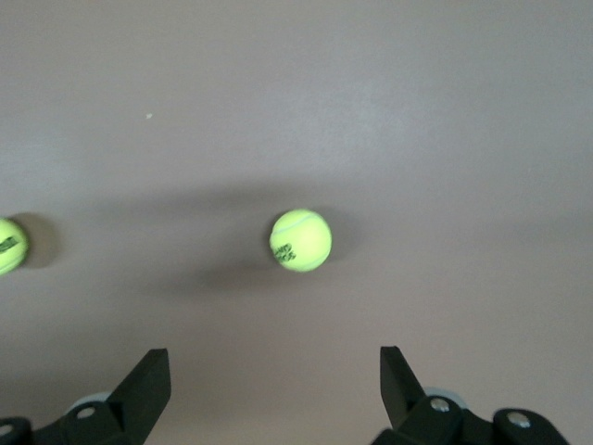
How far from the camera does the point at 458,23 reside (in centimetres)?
40.1

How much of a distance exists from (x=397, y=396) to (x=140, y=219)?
38.4 cm

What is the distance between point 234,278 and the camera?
44.3 centimetres

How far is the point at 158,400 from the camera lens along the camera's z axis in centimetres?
13.8

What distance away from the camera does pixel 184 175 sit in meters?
0.42

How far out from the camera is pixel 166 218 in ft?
1.40

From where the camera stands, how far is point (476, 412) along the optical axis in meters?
0.48

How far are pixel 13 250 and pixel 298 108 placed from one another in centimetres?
35.7

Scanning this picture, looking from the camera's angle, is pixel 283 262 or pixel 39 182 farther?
pixel 39 182

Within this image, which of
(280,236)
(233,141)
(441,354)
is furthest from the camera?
(441,354)

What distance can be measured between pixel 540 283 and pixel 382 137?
10.91 inches

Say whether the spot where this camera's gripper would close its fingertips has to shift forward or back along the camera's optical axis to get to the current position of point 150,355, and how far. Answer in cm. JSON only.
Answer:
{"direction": "back", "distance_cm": 2.3}

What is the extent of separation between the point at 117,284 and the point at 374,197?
33.2 cm

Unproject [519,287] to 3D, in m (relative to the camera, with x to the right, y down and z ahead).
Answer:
(0.281, 0.081, 0.453)

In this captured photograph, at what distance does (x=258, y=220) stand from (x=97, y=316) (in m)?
0.24

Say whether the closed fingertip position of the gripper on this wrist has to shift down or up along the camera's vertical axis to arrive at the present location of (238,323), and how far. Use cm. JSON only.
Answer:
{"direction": "down", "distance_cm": 6.5}

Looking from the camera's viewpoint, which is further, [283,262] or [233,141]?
[233,141]

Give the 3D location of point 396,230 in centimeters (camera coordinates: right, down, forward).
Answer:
(11.9, 0.8, 43.8)

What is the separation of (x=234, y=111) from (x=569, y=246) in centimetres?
44.3

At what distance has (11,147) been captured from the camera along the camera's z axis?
41.0 centimetres

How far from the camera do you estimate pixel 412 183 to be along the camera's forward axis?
429 mm

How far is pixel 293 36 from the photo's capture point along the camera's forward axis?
399mm

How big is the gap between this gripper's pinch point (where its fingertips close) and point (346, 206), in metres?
0.29

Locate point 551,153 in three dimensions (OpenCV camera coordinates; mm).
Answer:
(304, -85, 426)

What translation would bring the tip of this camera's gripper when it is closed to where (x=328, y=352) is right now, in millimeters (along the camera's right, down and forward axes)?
(49, 106, 298)

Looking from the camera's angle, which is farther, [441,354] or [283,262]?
[441,354]

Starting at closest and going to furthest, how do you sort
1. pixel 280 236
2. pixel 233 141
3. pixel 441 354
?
pixel 280 236 → pixel 233 141 → pixel 441 354
